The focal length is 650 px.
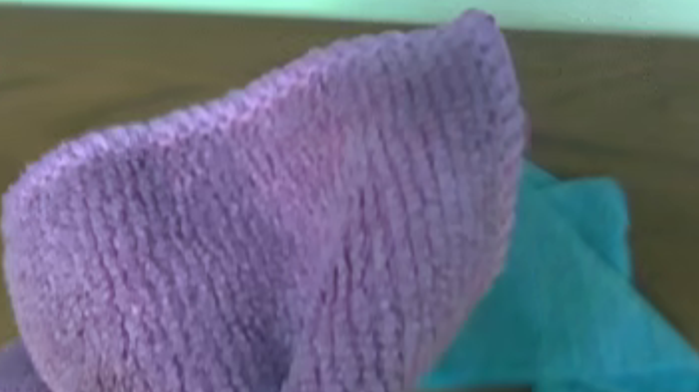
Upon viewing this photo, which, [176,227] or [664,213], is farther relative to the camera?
[664,213]

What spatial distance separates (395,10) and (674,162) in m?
0.217

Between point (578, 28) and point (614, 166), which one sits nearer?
point (614, 166)

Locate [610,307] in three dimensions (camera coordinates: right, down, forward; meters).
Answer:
(0.141, 0.061, 0.372)

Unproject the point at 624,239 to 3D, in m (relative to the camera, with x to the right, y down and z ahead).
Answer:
(0.158, 0.026, 0.396)

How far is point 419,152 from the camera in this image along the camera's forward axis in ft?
0.297

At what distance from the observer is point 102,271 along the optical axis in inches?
3.35

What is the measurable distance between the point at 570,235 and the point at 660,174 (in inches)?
4.04

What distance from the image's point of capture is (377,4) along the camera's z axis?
0.487 meters

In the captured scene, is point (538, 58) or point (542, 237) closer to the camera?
point (542, 237)

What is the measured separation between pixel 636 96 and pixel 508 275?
180 millimetres

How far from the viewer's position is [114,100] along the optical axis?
439 millimetres

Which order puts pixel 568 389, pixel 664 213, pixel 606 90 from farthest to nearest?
pixel 606 90
pixel 664 213
pixel 568 389

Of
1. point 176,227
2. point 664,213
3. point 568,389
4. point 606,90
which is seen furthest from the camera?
point 606,90

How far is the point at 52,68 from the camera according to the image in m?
0.446

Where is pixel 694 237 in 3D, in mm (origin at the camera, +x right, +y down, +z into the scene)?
(215, 26, 434)

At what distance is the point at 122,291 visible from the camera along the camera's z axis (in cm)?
8.4

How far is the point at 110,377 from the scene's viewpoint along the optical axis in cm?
8.2

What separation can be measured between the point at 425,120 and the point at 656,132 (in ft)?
1.377

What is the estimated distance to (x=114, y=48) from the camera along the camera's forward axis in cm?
45.6

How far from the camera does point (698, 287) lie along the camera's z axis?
422 millimetres
